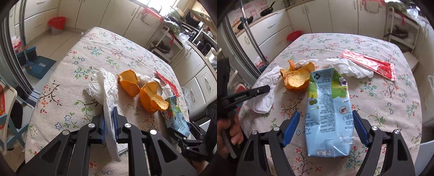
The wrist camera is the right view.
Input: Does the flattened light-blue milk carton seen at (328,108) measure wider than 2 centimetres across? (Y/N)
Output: Y
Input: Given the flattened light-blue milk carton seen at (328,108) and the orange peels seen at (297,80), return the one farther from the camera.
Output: The orange peels, by depth.
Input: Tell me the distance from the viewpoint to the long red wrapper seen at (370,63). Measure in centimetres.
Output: Around 17.9 centimetres.
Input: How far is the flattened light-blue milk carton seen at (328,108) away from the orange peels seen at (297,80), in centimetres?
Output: Straight line: 8.9 centimetres.
